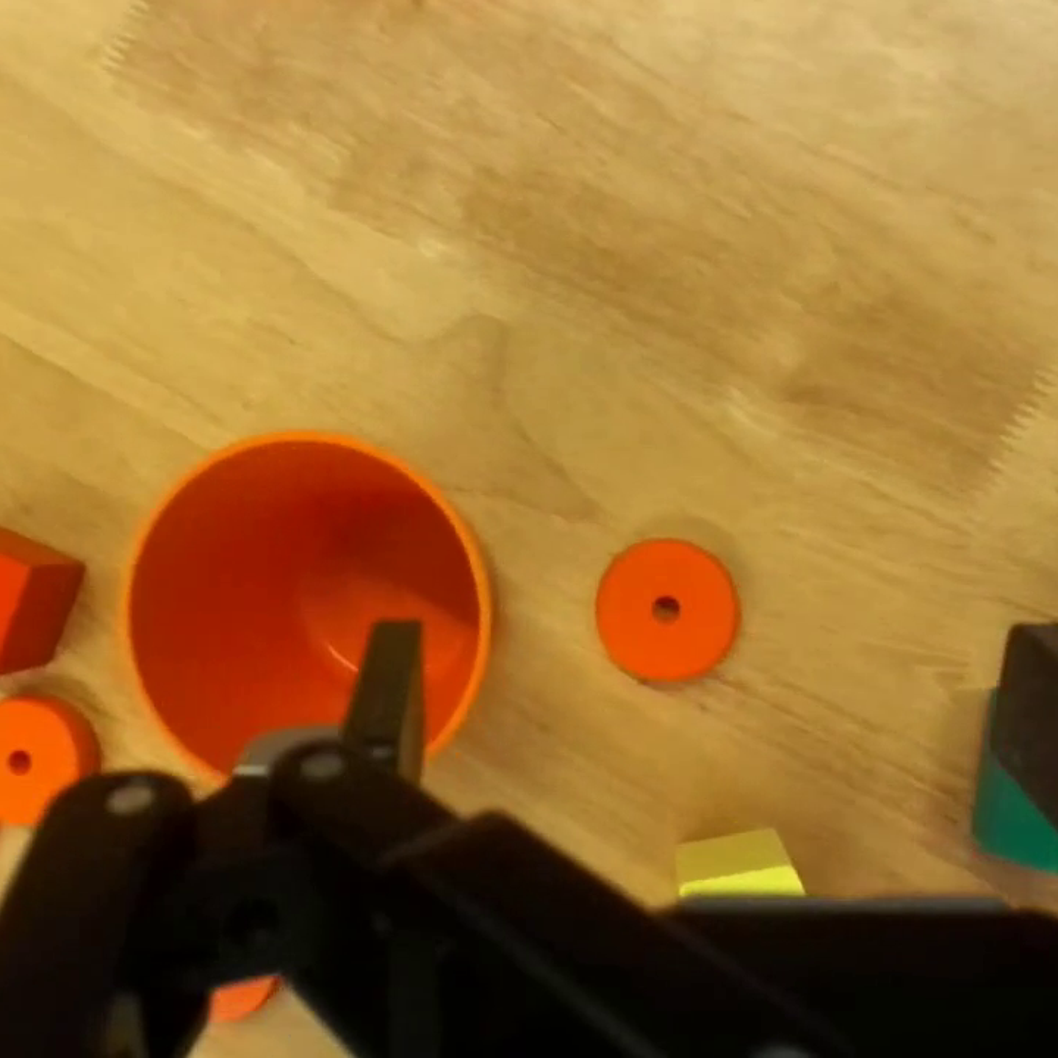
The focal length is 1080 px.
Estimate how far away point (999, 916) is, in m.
0.096
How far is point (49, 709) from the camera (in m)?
0.305
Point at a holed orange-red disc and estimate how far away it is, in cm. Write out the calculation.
Pixel: (669, 597)
Opposite edges: (595, 610), (738, 610)
Apparent span = 738 - 595 = 143 px
Actual span ~ 3.7 cm
Distance from the camera = focal length * actual span / apparent span = 1080 * 3.7 / 143 = 27.9 cm
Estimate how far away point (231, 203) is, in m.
0.306
